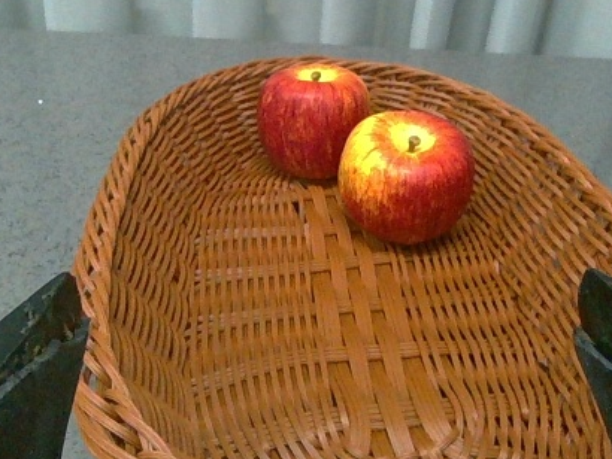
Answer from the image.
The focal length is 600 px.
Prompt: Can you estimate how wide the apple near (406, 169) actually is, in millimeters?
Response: 67 mm

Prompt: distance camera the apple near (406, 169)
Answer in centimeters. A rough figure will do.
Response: 29 cm

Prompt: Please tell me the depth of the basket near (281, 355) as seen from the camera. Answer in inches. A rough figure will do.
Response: 10 in

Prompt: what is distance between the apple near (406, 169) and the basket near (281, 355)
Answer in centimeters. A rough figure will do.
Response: 11 cm

